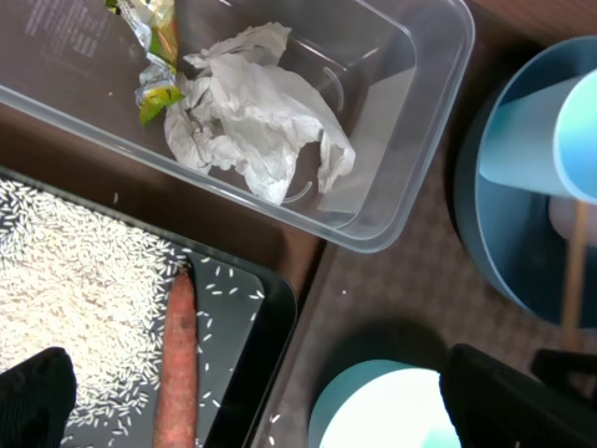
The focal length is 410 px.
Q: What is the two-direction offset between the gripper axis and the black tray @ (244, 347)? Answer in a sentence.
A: To center the black tray @ (244, 347) on the tool axis, the gripper moves 0.6 centimetres left and 12.4 centimetres down.
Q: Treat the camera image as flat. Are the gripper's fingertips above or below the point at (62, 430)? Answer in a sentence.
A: In the camera image, the gripper's fingertips are above the point at (62, 430).
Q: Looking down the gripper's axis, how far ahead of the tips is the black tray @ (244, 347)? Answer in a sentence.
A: Projected onto the approach axis, the distance from the fingertips to the black tray comes to 14.0 centimetres.
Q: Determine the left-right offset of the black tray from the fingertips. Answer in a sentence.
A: The left-right offset of the black tray with respect to the end effector is 0.6 centimetres left.
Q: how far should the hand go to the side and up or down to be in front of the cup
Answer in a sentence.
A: The in-plane displacement between the gripper axis and the cup amounts to 22.9 centimetres right and 0.6 centimetres up.
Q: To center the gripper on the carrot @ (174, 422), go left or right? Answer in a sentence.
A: Relative to the gripper, the carrot is on the left.
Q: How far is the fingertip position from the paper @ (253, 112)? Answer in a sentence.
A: Measured from the fingertips, the paper @ (253, 112) is 15.1 centimetres away.
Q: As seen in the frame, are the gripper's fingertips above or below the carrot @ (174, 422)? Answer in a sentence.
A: In the frame, the gripper's fingertips are above the carrot @ (174, 422).
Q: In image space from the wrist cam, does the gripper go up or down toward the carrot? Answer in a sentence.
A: The gripper, to aim squarely at the carrot, must move in the image down.
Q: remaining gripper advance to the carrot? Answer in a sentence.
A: The gripper's remaining advance to be level with the carrot is 9.5 centimetres.
